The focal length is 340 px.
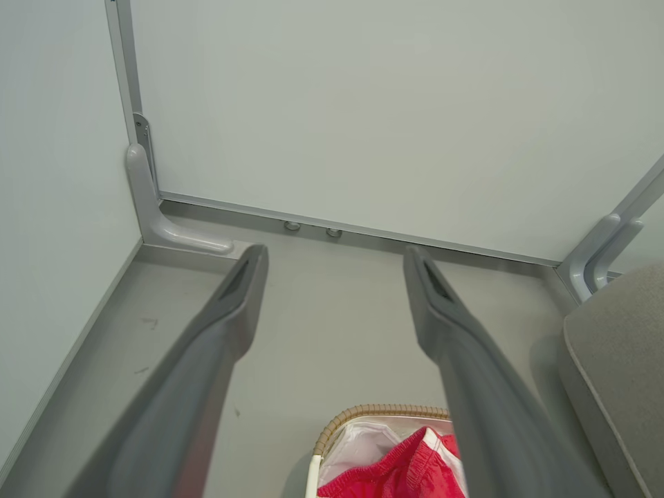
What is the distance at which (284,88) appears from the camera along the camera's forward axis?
52.6cm

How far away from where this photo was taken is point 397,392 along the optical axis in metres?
0.569

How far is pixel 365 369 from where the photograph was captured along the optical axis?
585 millimetres

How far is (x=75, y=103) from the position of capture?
0.336 metres

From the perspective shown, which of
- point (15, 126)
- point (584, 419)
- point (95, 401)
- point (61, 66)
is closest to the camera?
point (15, 126)

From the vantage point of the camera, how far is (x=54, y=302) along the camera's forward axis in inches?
14.40

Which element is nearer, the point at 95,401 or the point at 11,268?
the point at 11,268

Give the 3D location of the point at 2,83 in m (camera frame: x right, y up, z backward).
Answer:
(-0.258, 0.130, -0.243)

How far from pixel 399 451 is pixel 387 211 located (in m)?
0.443

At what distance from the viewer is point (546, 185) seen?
660 mm

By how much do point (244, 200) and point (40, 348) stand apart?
41.1 cm

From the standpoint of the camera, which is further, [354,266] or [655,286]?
[354,266]

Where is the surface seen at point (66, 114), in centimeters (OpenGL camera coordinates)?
(-26.9, 13.6, -32.4)

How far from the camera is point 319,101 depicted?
0.541 metres

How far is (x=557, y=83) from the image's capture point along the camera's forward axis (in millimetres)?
525

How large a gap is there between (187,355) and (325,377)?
0.526m

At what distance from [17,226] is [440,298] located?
0.375 m
